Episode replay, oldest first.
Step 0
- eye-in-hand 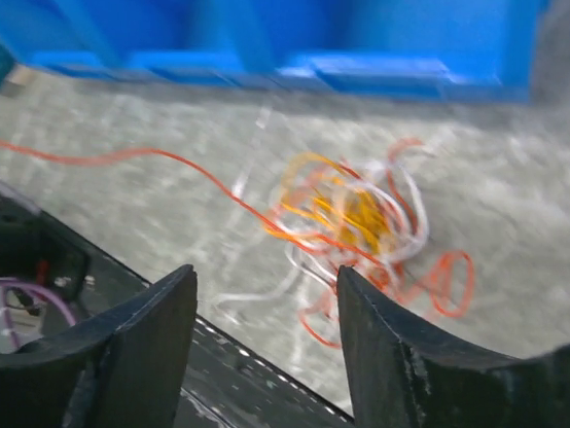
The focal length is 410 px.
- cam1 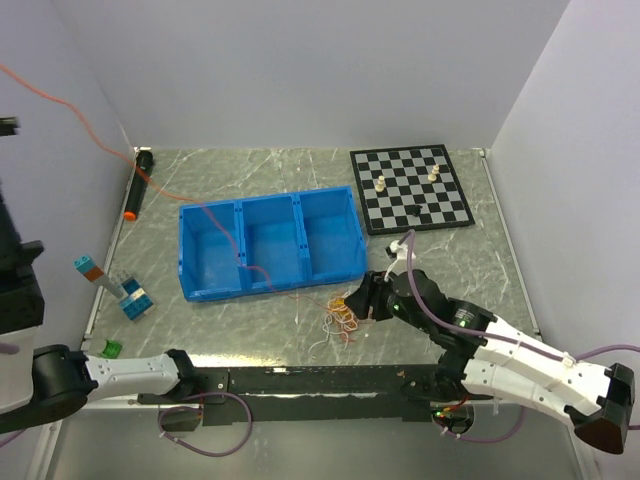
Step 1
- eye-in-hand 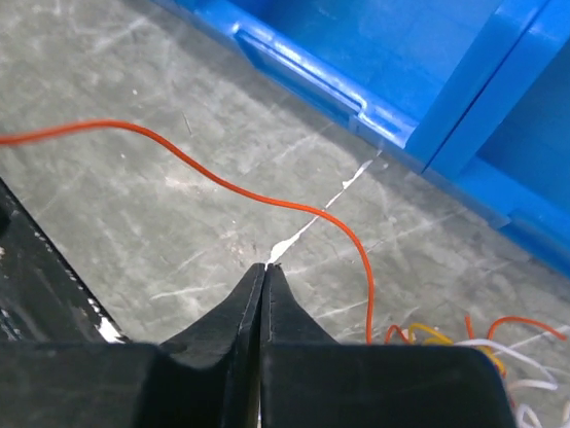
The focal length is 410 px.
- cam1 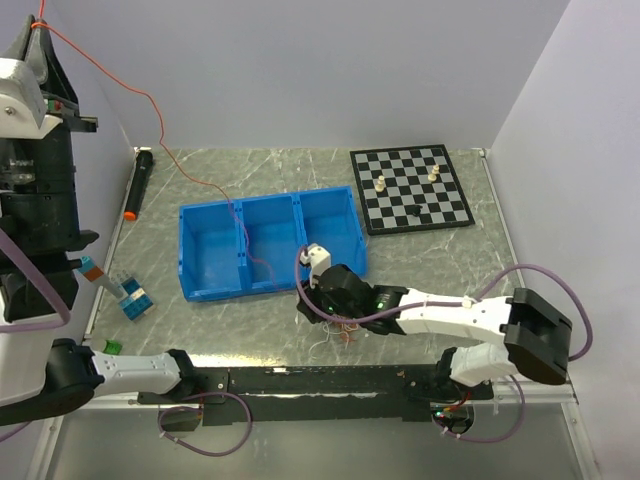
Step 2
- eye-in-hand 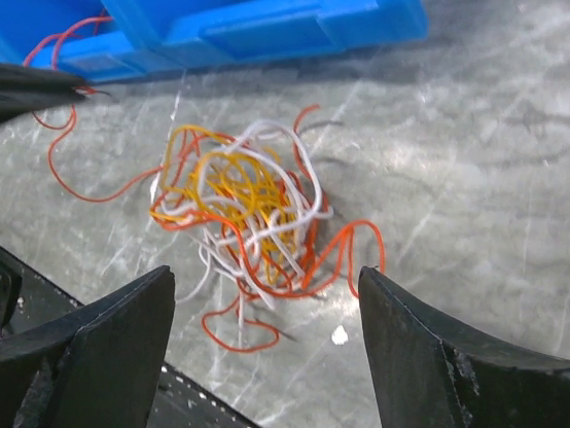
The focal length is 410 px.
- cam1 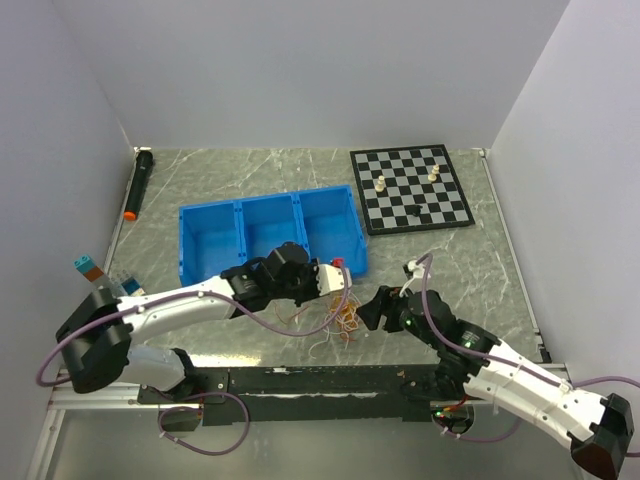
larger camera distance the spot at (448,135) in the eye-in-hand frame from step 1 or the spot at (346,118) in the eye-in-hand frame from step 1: The spot at (346,118) in the eye-in-hand frame from step 1
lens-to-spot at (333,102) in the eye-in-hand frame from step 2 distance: 23.3 centimeters
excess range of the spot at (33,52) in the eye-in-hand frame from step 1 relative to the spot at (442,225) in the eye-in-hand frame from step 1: 7.2 centimeters
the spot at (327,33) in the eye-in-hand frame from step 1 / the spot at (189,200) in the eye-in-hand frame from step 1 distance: 13.4 centimeters
